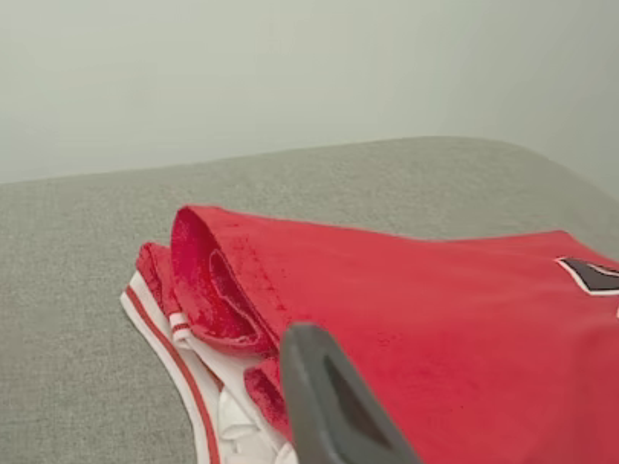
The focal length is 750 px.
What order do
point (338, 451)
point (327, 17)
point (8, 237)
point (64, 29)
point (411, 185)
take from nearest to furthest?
point (338, 451)
point (8, 237)
point (411, 185)
point (64, 29)
point (327, 17)

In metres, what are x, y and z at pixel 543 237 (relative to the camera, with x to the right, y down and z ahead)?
(0.108, 0.003, 0.385)

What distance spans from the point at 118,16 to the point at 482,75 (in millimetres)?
325

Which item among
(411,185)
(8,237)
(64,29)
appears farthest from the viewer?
(64,29)

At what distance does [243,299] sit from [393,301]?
0.053 metres

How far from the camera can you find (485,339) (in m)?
0.263

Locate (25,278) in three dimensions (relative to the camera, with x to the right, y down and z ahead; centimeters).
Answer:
(-13.4, 2.2, 33.9)

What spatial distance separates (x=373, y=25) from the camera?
2.155 feet

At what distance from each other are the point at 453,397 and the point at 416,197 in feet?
0.721

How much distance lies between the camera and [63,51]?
585 millimetres

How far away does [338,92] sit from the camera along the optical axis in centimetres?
67.4

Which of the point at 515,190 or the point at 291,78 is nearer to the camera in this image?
the point at 515,190

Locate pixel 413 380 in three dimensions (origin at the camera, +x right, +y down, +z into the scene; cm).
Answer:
(3.1, 4.7, 24.2)

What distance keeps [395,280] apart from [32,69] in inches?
16.25

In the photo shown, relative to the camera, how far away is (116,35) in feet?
1.947

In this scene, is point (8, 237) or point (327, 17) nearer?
point (8, 237)

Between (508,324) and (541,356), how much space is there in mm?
17

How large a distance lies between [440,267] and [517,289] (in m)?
0.028

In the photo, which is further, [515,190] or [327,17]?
[327,17]

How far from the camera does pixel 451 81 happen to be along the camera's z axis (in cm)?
70.4

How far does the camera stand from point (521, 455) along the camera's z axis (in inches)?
9.09

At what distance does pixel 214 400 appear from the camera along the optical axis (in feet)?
0.896

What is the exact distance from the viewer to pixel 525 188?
47.9 centimetres
